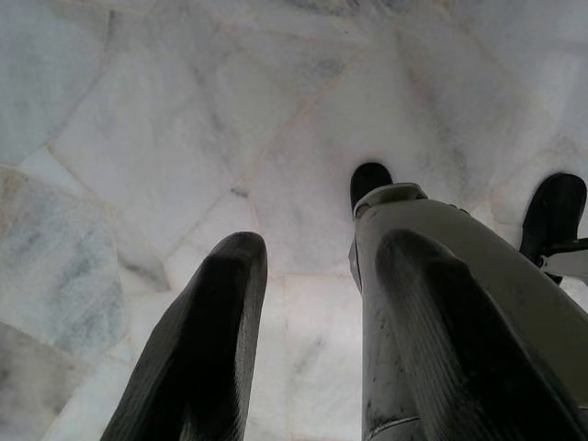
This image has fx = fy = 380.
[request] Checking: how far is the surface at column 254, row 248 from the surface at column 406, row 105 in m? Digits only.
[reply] 0.556
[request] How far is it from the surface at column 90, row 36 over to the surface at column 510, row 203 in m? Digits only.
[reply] 0.736
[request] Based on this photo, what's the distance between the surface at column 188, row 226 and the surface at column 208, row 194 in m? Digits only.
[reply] 0.069
